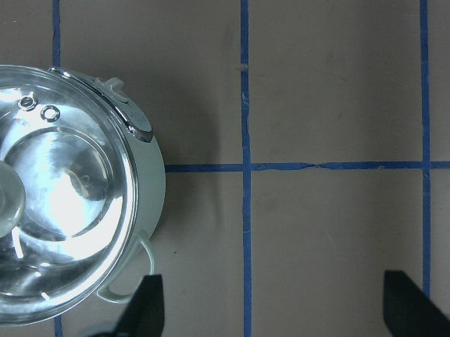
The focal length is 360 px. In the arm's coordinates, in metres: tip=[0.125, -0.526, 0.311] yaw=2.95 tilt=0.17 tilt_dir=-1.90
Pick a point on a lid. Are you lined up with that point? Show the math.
Lid: pixel (64, 181)
Spot straight below the gripper: (248, 208)
Gap right in the picture ≈ -0.205 m
Gap up in the picture ≈ 0.041 m
Picture right, in the arm's axes = (cos(yaw), sin(yaw)) = (cos(2.95), sin(2.95)) = (-0.982, 0.190)
Picture up, in the arm's axes = (-sin(yaw), cos(yaw)) = (-0.190, -0.982)
Move = gap right * picture right + gap up * picture up = -0.205 * (-0.982, 0.190) + 0.041 * (-0.190, -0.982) = (0.194, -0.079) m
New position = tip + move = (0.125, -0.526) + (0.194, -0.079) = (0.319, -0.605) m
Length of the move = sqrt(0.194^2 + (-0.079)^2) = 0.209 m
Lined up (within 0.02 m)? 0.209 >= 0.02, so no
